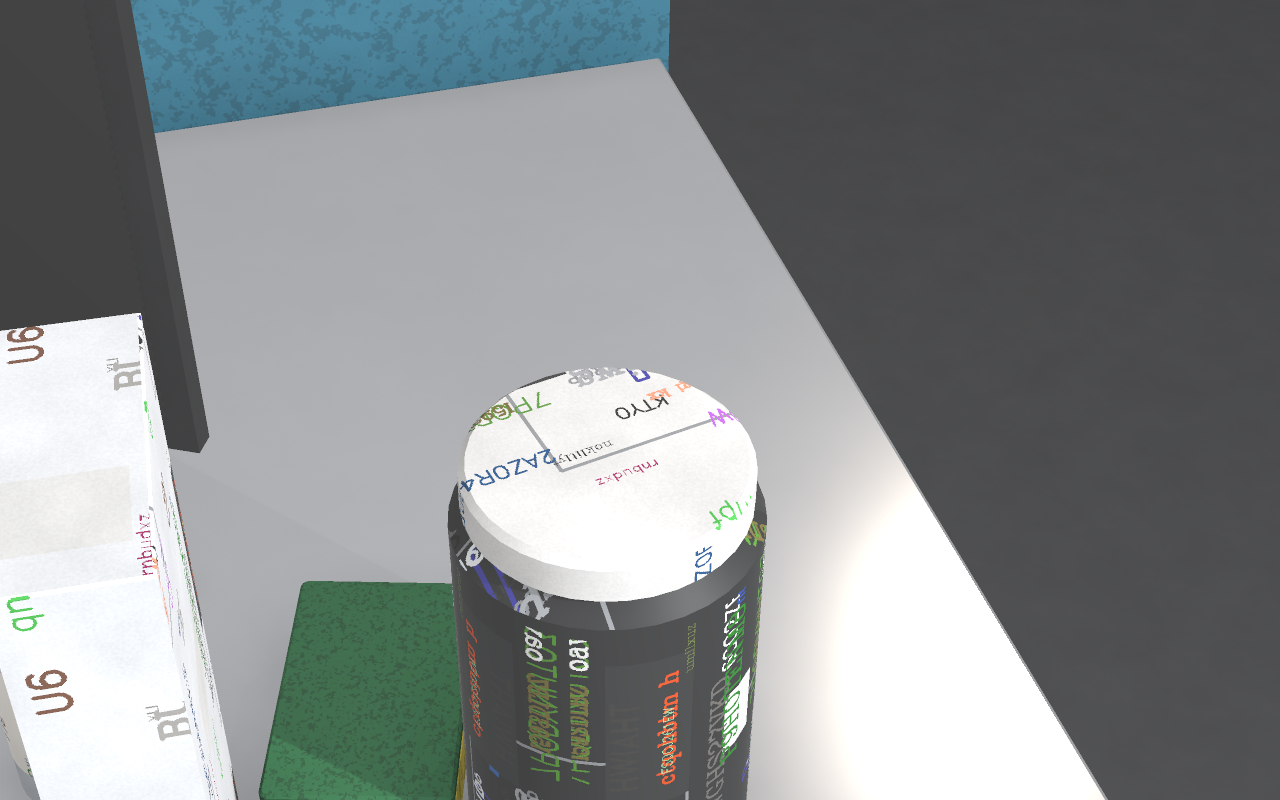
How far away from the viewer does the jar located at (607, 591) sit (cm)?
Somewhere near 49.2 centimetres.
Which is the closer of the two, the surface at (1034, 570) or the surface at (933, 244)?
I'd say the surface at (1034, 570).
With the surface at (497, 497) as zero, what's the depth of the surface at (769, 592) (cm)?
Something like 18.6 centimetres.
Pick the nearer of the surface at (648, 623) and the surface at (1057, 285).
That would be the surface at (648, 623).
I want to know how far the surface at (119, 101) is from the camera. (in cm)
51.6 centimetres.
